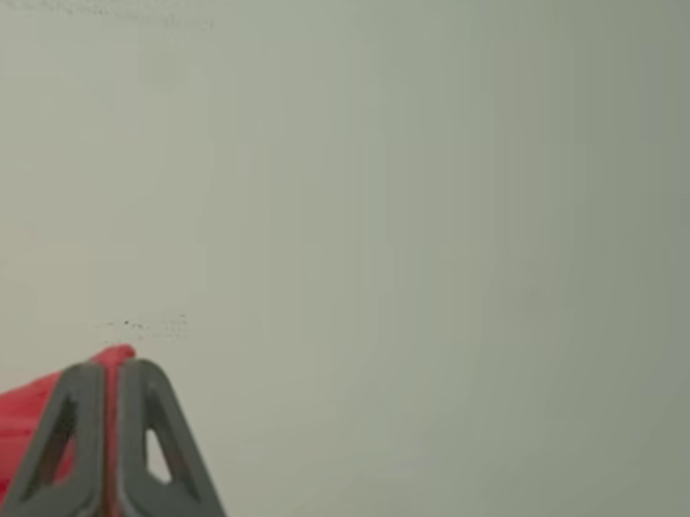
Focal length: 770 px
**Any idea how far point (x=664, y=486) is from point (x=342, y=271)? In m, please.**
0.146

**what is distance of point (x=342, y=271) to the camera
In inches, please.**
13.2

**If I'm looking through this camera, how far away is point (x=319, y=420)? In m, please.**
0.307

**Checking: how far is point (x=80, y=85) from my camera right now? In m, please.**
0.321

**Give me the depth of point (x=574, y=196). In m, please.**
0.354

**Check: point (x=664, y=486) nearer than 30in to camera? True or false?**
True.

